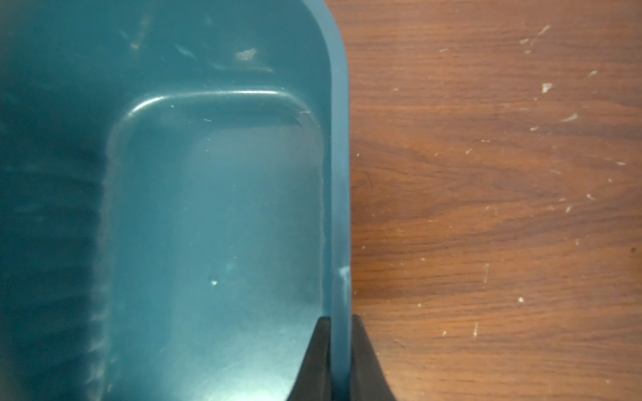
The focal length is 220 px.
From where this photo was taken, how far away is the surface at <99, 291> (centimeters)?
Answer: 12.3
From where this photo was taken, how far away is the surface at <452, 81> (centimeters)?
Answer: 13.9
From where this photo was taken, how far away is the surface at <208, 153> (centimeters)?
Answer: 13.0
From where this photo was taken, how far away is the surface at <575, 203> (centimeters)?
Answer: 12.9
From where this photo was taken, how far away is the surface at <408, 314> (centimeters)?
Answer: 12.6
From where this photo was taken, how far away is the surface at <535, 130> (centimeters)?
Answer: 13.4
